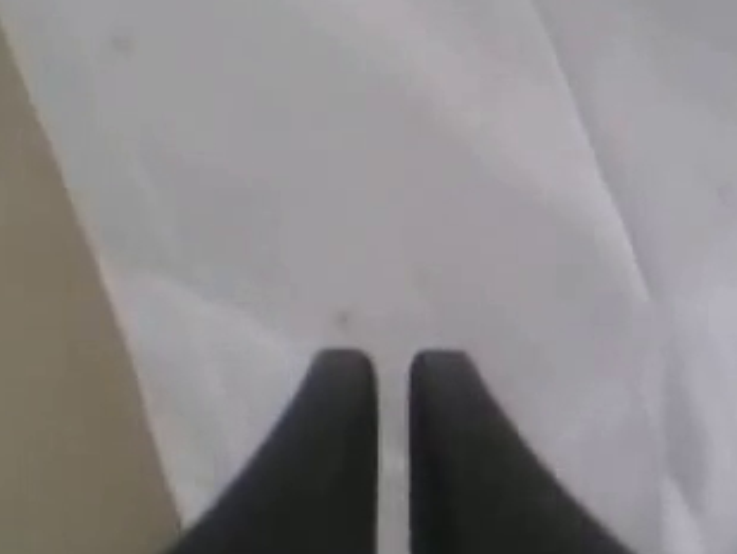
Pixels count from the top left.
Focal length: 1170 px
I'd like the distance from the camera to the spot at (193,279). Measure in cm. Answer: It's roughly 24.3 centimeters from the lens.
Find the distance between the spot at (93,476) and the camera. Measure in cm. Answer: It's 23.8 centimeters away.
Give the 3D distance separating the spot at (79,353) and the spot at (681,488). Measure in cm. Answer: 12.8 centimeters
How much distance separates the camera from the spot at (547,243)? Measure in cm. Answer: Approximately 25.3 centimeters.
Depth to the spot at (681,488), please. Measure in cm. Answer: I'd estimate 25.0 centimeters.
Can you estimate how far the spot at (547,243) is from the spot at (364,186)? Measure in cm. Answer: I'd say 4.2 centimeters.
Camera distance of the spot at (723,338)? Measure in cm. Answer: That's 25.2 centimeters.
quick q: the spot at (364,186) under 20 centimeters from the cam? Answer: No.
